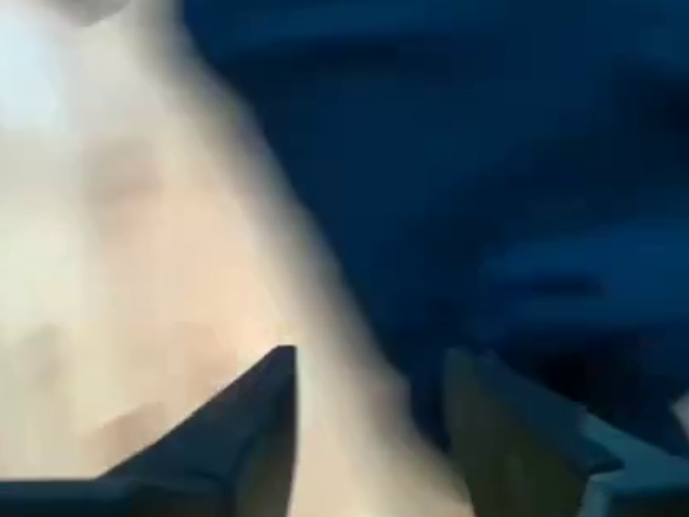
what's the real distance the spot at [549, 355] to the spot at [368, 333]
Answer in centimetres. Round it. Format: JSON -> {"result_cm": 6}
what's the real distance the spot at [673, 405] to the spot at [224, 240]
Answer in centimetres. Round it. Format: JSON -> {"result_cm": 16}
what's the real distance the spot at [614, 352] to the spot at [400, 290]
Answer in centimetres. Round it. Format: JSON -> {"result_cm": 6}
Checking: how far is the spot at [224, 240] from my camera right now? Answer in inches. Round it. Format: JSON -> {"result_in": 9}
